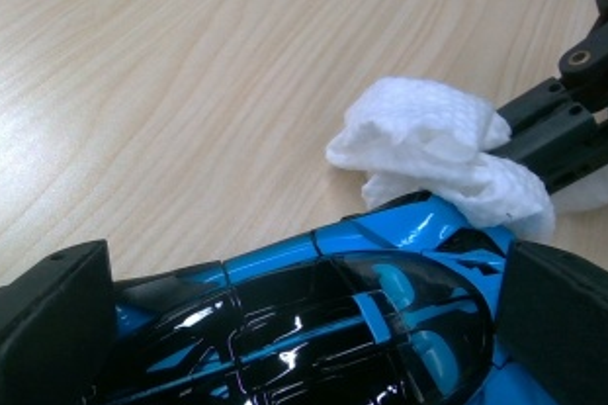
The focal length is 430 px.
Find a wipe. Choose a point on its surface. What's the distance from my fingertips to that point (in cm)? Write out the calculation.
Where the fingertips would meet: at (300, 261), depth ≈ 11.4 cm
Wipe: at (436, 145), depth ≈ 11.4 cm
Forward = object depth - fingertip depth = 11.4 - 11.4 = 0.0 cm
Right of the fingertips ≈ 3.7 cm
Down from the fingertips ≈ -3.1 cm
Straight-line distance = √(forward² + right² + down²) = √(0.0² + 3.7² + (-3.1)²) = 4.8 cm
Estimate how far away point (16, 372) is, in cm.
5.7
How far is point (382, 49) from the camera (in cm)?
19.7
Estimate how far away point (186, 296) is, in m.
0.094
